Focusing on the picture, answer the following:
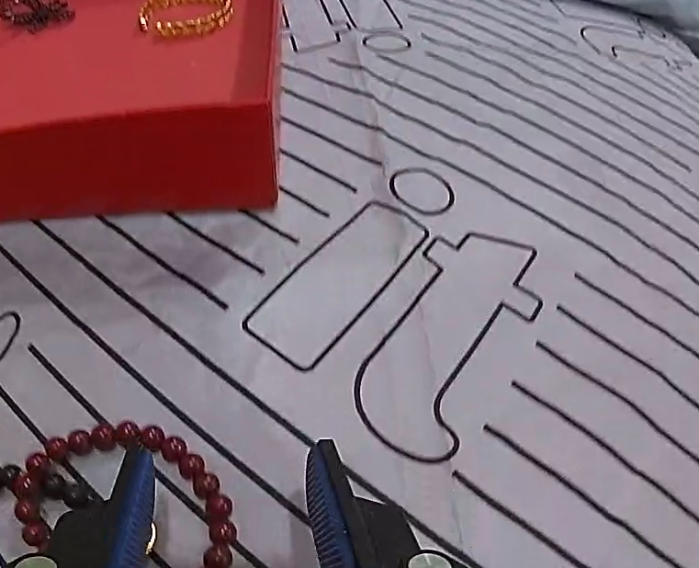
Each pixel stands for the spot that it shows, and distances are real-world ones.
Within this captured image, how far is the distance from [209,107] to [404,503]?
0.134 meters

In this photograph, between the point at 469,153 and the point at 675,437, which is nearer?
the point at 675,437

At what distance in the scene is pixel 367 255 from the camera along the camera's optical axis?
20.6cm

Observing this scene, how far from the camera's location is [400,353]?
0.602 feet

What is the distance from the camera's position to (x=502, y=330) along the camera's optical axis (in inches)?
7.52

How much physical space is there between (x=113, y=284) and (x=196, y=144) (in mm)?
58

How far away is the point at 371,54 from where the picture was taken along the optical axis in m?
0.287

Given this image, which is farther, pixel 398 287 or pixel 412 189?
pixel 412 189

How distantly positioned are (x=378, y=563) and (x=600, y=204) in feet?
0.653

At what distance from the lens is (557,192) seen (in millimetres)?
233

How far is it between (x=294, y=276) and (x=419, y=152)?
0.085 metres

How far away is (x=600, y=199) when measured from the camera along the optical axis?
0.233 meters

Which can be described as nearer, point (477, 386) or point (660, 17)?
point (477, 386)

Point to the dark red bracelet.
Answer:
[199,468]

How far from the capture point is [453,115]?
0.259 meters

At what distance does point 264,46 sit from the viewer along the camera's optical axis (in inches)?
11.37

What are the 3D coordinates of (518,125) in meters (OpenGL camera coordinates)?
(0.083, 0.075, -0.258)

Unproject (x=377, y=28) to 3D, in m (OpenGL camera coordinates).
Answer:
(0.021, 0.146, -0.306)
